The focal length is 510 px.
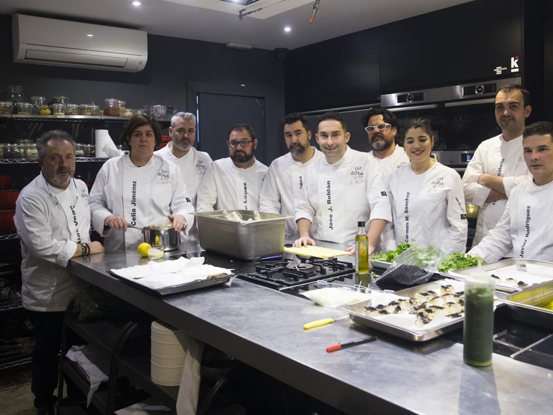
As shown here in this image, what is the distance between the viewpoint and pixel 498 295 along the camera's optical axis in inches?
62.9

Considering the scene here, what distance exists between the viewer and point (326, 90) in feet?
18.8

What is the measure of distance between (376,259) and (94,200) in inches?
86.1

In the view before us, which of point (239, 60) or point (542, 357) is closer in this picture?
point (542, 357)

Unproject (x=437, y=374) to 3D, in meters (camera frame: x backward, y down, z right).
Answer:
(-1.18, 0.39, 0.37)

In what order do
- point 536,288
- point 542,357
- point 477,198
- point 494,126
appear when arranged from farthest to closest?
point 494,126, point 477,198, point 536,288, point 542,357

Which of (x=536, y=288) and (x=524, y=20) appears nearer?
(x=536, y=288)

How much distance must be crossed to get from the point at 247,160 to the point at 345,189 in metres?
1.00

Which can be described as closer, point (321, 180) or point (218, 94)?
point (321, 180)

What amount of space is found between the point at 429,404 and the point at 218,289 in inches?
46.3

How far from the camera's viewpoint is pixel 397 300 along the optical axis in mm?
1637

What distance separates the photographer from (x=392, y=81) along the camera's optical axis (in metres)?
4.96

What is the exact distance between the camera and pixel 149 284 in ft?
6.55

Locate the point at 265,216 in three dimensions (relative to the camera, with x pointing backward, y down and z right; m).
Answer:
(-2.83, 0.05, -0.06)

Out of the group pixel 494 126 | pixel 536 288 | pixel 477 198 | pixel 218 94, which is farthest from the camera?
pixel 218 94

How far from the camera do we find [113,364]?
2.17 metres

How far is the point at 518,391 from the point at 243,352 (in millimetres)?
742

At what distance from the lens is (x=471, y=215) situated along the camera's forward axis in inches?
164

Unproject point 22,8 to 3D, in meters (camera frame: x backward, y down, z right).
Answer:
(-4.45, -1.69, -2.16)

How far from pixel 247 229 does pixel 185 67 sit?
12.3 feet

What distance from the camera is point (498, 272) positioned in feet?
6.52

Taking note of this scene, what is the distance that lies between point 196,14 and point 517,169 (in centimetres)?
310

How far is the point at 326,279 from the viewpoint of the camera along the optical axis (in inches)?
82.1
